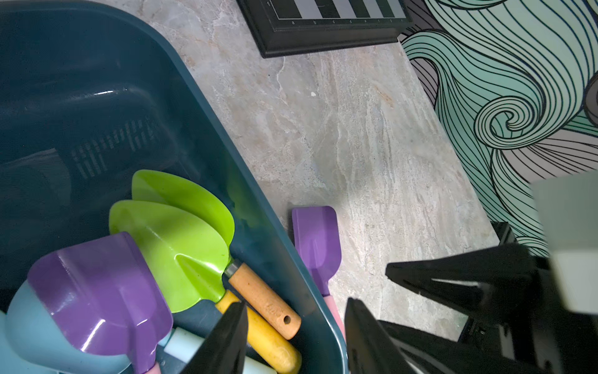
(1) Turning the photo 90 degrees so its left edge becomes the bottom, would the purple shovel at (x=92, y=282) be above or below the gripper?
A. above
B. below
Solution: B.
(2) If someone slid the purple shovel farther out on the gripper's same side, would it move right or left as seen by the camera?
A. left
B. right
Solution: A.
